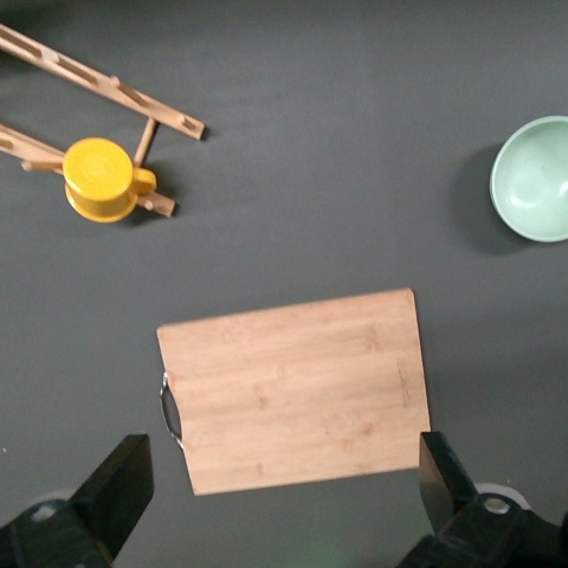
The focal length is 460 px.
Edge to edge, the wooden cutting board spans 32.3 centimeters.
Measured from the camera, the wooden cutting board is 59.7 centimeters away.
A string stretched from the pale-green bowl near (553, 172) to the wooden cutting board near (301, 393) would measure 41.2 centimeters.
